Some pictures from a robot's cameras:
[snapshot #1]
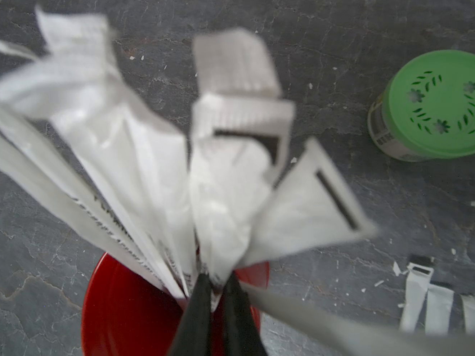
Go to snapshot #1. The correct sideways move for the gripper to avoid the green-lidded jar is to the left.
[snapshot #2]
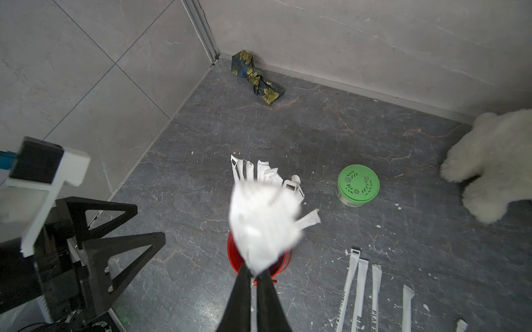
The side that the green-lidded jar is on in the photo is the right.
